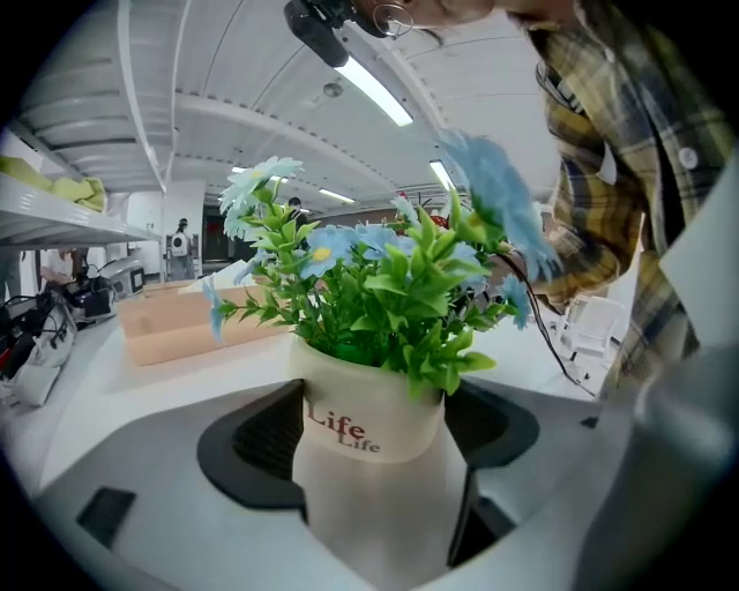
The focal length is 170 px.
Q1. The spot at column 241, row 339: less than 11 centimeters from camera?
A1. Nope.

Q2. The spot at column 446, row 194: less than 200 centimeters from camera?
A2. Nope.

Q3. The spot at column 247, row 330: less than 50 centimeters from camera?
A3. Yep.

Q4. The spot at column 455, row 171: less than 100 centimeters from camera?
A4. Nope.

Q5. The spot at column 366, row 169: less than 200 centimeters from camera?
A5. Nope.

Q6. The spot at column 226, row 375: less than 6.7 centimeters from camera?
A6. Nope.

